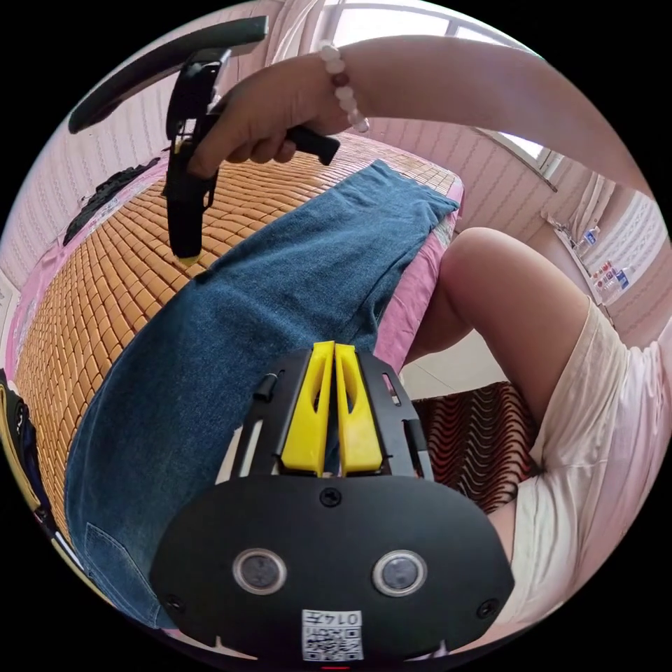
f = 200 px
Is the surface at [200, 316] located more distant from the camera compared to the surface at [309, 481]? (yes/no)
Answer:
Yes
Give me the direct distance from the surface at [309, 481] to the surface at [194, 444].
Answer:
5.9 in
Calculate the distance from the surface at [199, 309] to the surface at [314, 324].
Answer:
5.1 in
Estimate the true distance between the surface at [200, 316] and the surface at [388, 269].
Answer:
9.5 in
